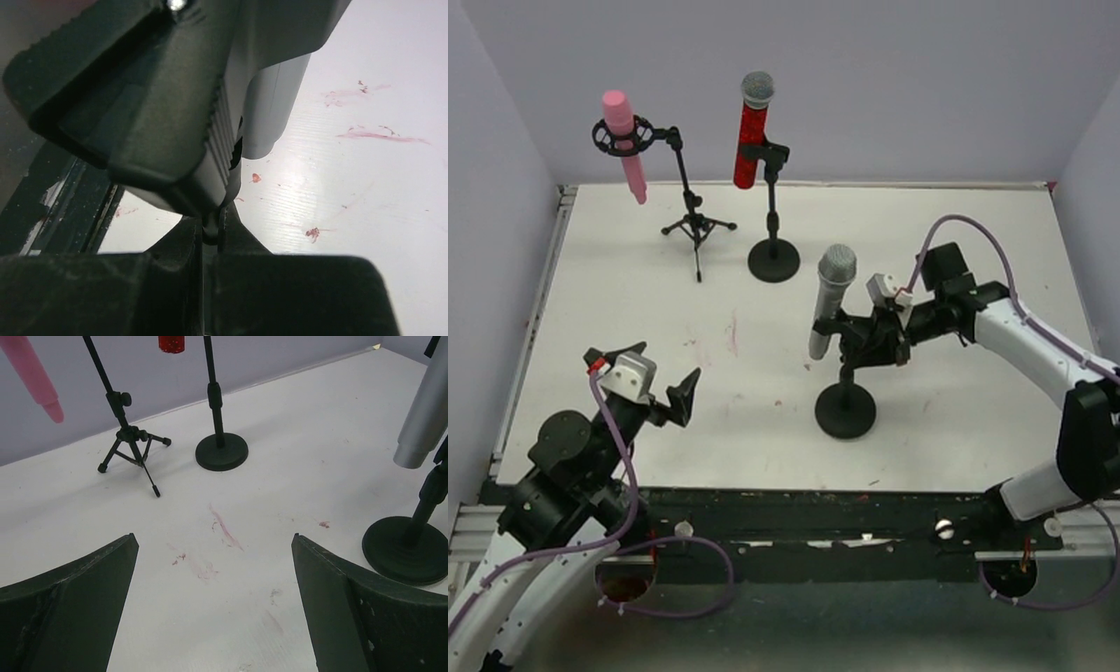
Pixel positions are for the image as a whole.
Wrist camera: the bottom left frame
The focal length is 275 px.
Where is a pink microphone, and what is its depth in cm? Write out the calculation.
Pixel: (31, 374)
Endpoints: (24, 383), (44, 370)
Span in the image = sqrt((44 - 24)**2 + (383 - 370)**2) = 24 px
Physical span ~ 3.2 cm
Distance = focal length * physical span / span in the image = 275 * 3.2 / 24 = 36.7 cm
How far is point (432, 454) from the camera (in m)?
0.51
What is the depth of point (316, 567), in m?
0.11
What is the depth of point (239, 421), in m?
0.65
